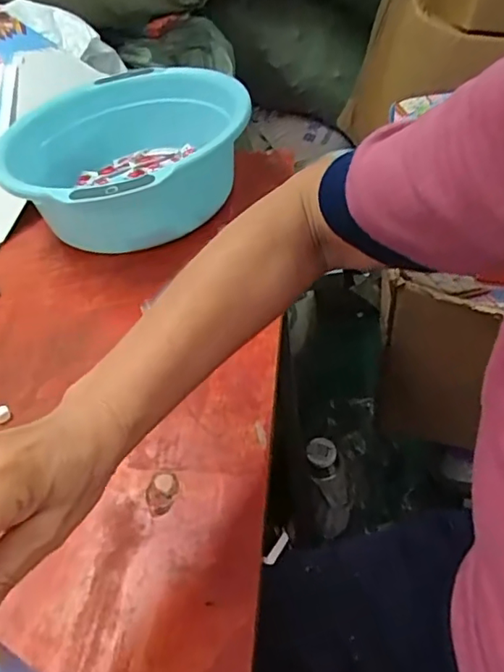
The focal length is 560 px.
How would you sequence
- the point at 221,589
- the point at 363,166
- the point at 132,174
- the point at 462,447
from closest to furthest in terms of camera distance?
the point at 363,166 < the point at 221,589 < the point at 132,174 < the point at 462,447

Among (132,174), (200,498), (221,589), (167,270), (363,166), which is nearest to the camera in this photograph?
(363,166)

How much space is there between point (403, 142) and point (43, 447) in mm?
246

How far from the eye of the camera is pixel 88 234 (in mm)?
620

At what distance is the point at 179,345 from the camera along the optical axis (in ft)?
1.06

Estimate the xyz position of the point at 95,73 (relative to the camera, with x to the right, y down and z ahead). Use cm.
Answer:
(-23.5, -39.4, 79.2)

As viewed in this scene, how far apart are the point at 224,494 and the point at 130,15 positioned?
0.78 m

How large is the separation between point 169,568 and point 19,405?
0.687ft

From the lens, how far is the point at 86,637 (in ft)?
1.18

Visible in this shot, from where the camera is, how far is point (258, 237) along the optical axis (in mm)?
360

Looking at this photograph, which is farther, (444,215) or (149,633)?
(149,633)

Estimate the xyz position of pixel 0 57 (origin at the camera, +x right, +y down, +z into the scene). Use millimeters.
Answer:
(-350, -387, 721)

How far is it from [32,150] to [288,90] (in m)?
0.75

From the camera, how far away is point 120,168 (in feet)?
2.42

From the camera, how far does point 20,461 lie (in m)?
0.24

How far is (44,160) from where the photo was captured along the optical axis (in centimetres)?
69.6

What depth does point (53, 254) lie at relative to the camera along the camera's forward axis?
63.0cm

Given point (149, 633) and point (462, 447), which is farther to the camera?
point (462, 447)

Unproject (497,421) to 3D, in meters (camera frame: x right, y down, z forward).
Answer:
(0.122, 0.042, 0.295)

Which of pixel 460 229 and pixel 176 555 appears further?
pixel 176 555

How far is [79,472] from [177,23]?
94.5cm

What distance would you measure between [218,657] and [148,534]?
92 mm

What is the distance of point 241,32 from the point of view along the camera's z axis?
1.10 meters
